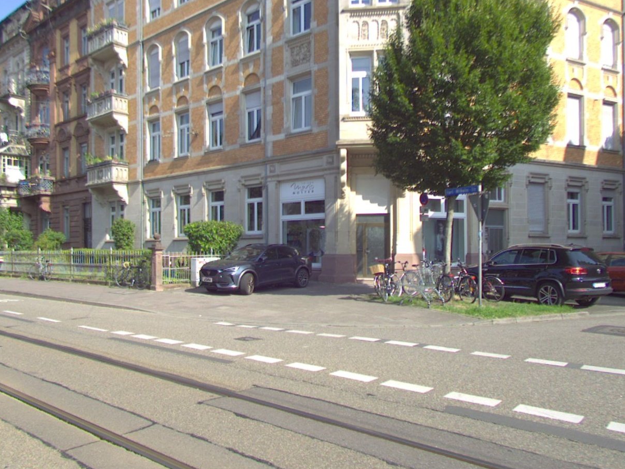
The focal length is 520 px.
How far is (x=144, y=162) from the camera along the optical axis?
91.0 ft

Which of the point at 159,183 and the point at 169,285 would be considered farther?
the point at 159,183

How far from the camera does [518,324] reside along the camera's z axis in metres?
11.2

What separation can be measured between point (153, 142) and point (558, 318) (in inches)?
886

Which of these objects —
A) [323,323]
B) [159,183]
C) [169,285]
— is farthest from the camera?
[159,183]

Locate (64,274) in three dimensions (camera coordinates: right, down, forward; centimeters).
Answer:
(-1175, 184, 2373)

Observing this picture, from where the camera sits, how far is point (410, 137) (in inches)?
520

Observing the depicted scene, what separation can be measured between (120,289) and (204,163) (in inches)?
353

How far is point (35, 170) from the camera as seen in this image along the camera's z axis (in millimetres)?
36083

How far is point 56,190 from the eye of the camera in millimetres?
34077

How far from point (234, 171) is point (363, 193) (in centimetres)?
654

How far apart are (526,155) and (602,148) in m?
14.2

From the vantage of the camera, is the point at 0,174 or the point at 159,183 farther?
the point at 0,174

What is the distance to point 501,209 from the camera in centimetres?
2274

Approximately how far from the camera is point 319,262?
20366mm

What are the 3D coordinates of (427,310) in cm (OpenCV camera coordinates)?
(271, 175, 1248)

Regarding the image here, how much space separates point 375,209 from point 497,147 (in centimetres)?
698

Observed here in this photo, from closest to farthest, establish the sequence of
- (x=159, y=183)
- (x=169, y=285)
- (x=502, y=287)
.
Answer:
1. (x=502, y=287)
2. (x=169, y=285)
3. (x=159, y=183)

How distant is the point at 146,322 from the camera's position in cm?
1063

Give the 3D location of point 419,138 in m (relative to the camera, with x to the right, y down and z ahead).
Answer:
(2.56, -2.27, 12.86)

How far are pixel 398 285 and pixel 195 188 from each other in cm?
1307

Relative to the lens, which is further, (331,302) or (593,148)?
(593,148)

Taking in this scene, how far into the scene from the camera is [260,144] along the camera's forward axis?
2233 cm
